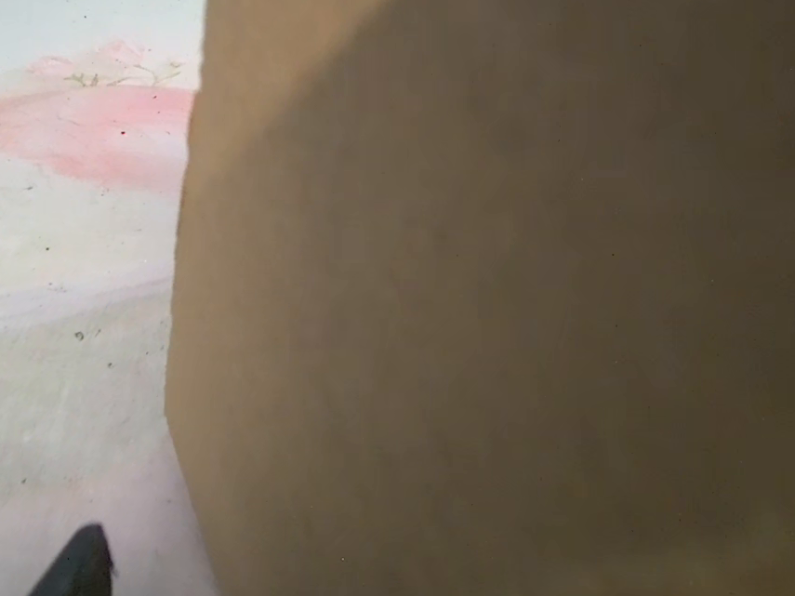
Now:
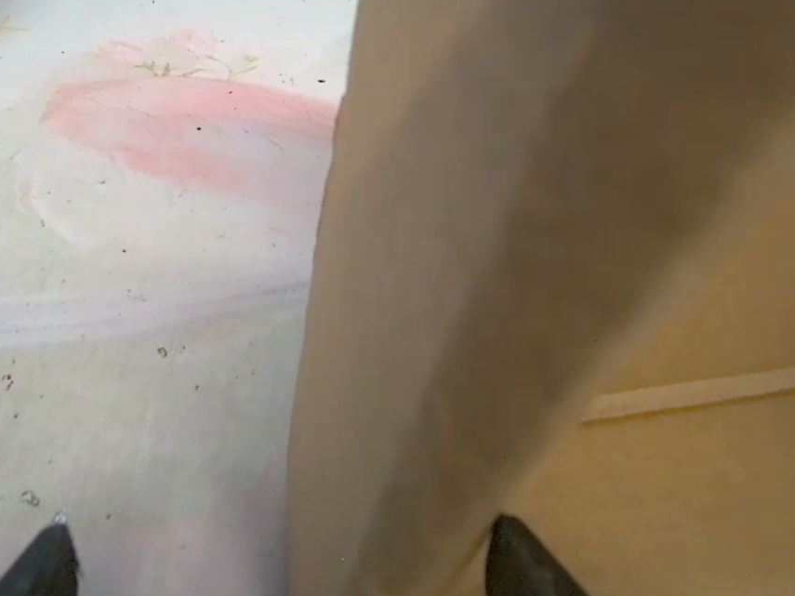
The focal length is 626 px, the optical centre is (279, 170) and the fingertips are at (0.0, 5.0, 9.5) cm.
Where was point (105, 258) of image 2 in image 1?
[29, 256]
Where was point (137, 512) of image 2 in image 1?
[50, 476]
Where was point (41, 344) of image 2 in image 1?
out of view
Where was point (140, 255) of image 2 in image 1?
[62, 251]
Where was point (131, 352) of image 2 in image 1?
[50, 338]
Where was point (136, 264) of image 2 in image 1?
[58, 260]
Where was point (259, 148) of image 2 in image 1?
[179, 147]
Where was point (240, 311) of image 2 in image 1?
[153, 294]
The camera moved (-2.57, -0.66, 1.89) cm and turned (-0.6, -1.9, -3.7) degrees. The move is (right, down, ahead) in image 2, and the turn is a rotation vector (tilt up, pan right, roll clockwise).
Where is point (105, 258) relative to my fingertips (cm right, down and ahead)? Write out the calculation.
In image 1: (29, 256)
Lens distortion: small
With the camera's turn undone = (29, 256) rotated by (0.6, 1.9, 3.7) degrees = (48, 233)
Disparity in x = 48 - 105 = -57 px
Pixels from centre = 48 - 279 = -231 px
Depth = (focal length * move right - pixels from centre * move ahead) / disparity = (626 * (-2.57) - (-231) * 1.89) / (-57) = (-1608.82 - (-436.59)) / (-57) = -1172.23 / (-57) = 20.6 cm
Right of the camera ≈ -5.7 cm
Down from the camera ≈ 2.6 cm
Offset = (right, down, depth) - fingertips = (-5.7, 2.6, 20.6) - (0.0, 5.0, 9.5) = (-5.7, -2.4, 11.1) cm
Between the fingers? no
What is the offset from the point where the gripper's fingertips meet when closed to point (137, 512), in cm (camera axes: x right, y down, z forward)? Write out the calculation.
In image 1: (50, 476)
Lens distortion: small
With the camera's turn undone = (50, 476) rotated by (0.6, 1.9, 3.7) degrees = (56, 450)
Disparity in x = 56 - 137 = -81 px
Pixels from centre = 56 - 279 = -223 px
Depth = (focal length * move right - pixels from centre * move ahead) / disparity = (626 * (-2.57) - (-223) * 1.89) / (-81) = (-1608.82 - (-421.47)) / (-81) = -1187.35 / (-81) = 14.7 cm
Right of the camera ≈ -3.3 cm
Down from the camera ≈ 7.5 cm
Offset = (right, down, depth) - fingertips = (-3.3, 7.5, 14.7) - (0.0, 5.0, 9.5) = (-3.3, 2.5, 5.2) cm
Between the fingers? no
